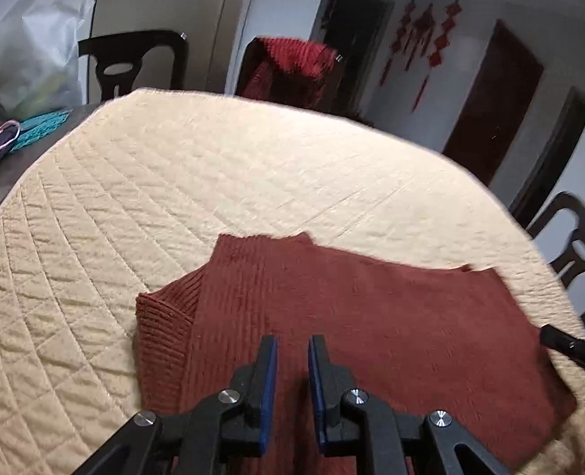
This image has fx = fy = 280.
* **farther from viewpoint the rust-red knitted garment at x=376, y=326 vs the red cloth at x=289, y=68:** red cloth
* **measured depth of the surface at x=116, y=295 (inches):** 5.7
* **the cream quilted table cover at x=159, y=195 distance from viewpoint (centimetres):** 23.3
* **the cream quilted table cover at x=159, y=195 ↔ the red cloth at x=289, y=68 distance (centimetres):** 87.0
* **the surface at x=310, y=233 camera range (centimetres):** 24.2
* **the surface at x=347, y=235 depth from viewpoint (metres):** 0.254
